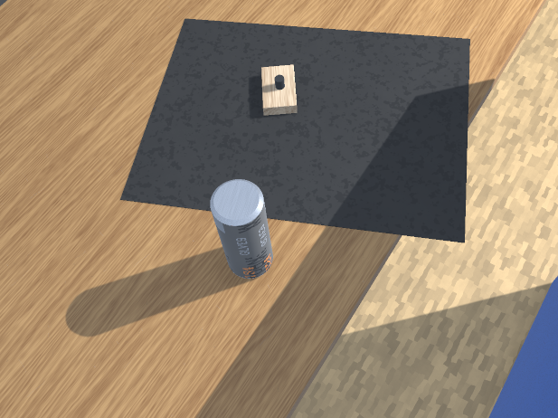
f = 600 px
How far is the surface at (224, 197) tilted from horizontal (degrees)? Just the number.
0

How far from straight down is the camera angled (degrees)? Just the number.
30

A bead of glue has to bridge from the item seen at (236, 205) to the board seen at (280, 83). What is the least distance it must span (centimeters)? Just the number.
18.5

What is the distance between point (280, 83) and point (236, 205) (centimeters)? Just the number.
27.2

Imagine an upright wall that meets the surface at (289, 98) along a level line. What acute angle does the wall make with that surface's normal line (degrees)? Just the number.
0

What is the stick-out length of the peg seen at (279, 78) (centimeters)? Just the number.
1.5

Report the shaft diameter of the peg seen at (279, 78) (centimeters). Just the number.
1.3

